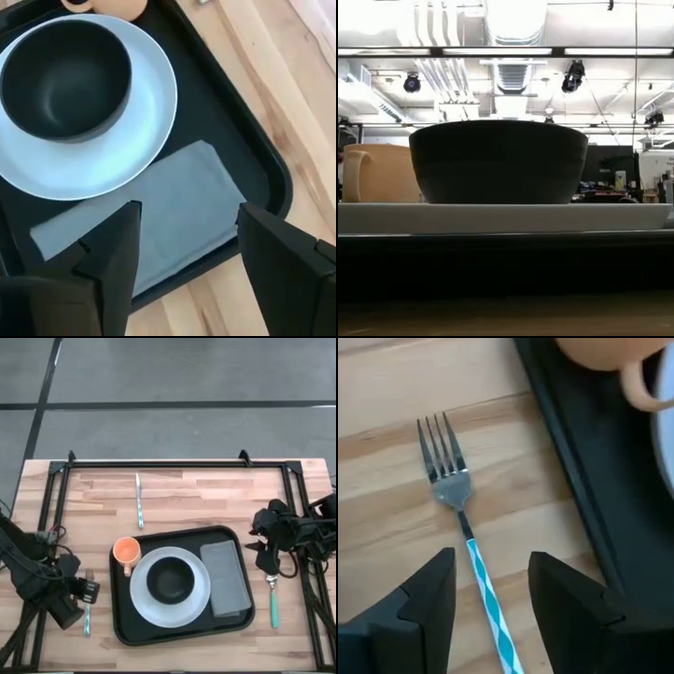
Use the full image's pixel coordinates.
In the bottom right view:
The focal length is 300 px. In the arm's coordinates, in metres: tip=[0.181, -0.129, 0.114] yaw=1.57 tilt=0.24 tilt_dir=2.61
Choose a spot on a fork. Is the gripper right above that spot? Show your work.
Fork: pixel (449, 486)
Spot straight below the gripper: (460, 512)
Gap right in the picture ≈ -0.007 m
Gap up in the picture ≈ 0.019 m
Picture right, in the arm's axes = (cos(yaw), sin(yaw)) = (cos(1.57), sin(1.57)) = (0.001, 1.000)
Picture up, in the arm's axes = (-sin(yaw), cos(yaw)) = (-1.000, 0.001)
Move = gap right × picture right + gap up × picture up = -0.007 × (0.001, 1.000) + 0.019 × (-1.000, 0.001) = (-0.019, -0.007) m
Goal = tip + move = (0.181, -0.129) + (-0.019, -0.007) = (0.162, -0.136) m
Distance to move = √((-0.019)² + (-0.007)²) = 0.02025 m
Lined up (within 0.02 m)? 0.02025 ≥ 0.02, so no
